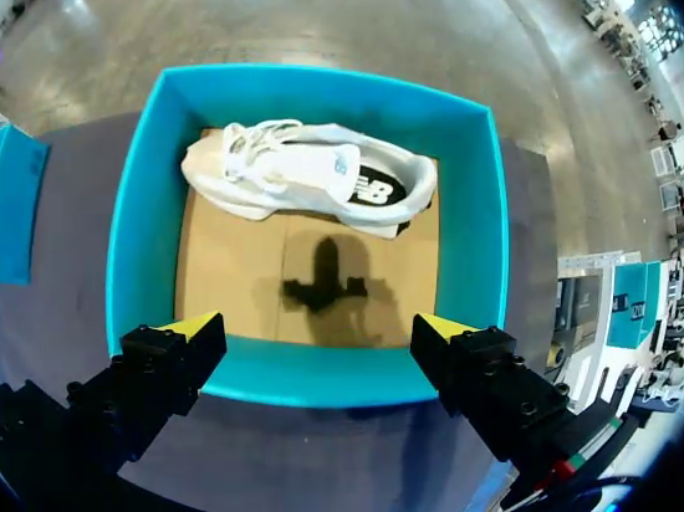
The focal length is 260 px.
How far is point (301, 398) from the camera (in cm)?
17.2
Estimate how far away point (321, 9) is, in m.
1.38
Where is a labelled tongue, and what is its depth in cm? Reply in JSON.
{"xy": [322, 167], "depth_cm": 25.0}
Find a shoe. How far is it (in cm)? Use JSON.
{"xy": [256, 170], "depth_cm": 24.4}
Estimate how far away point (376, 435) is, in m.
0.29
